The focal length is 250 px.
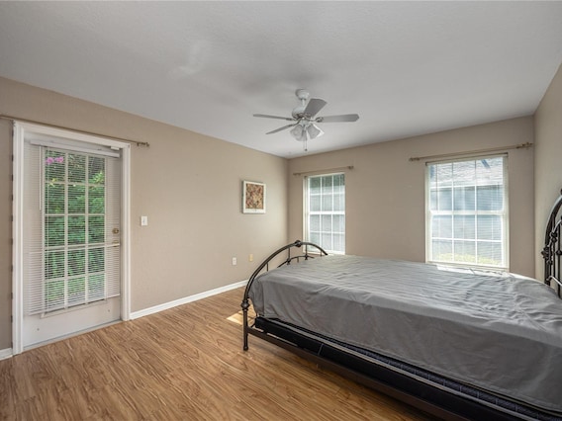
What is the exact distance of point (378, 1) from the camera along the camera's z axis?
1456 mm

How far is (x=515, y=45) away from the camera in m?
1.82

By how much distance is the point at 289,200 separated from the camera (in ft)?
18.1

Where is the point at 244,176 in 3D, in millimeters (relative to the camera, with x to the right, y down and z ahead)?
(-664, -635, 4606)

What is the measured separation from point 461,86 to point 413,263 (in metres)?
1.92

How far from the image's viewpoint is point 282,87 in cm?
242

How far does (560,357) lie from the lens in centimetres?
109

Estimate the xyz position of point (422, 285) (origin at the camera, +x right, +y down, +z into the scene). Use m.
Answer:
(1.16, 0.61, 1.99)

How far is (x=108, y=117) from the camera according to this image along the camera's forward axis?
293 cm

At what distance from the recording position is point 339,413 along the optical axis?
1626 mm

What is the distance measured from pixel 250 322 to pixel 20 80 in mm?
3288

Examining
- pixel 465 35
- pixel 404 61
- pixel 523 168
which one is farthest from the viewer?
pixel 523 168

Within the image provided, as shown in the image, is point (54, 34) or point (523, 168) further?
point (523, 168)

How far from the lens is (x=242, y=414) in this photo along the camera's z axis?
163 centimetres

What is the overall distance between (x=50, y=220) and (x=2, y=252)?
447 mm

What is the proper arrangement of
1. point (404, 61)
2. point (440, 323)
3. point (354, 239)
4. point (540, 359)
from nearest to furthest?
point (540, 359)
point (440, 323)
point (404, 61)
point (354, 239)

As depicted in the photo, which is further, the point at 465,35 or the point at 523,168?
the point at 523,168

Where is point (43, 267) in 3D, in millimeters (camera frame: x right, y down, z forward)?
(-2401, 574, 2542)

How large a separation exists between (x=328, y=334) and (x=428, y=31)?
2.27m

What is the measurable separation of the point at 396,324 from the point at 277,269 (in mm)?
1244

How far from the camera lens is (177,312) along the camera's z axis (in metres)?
3.30

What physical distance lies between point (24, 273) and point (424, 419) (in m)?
3.59

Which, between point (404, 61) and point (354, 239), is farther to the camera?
point (354, 239)
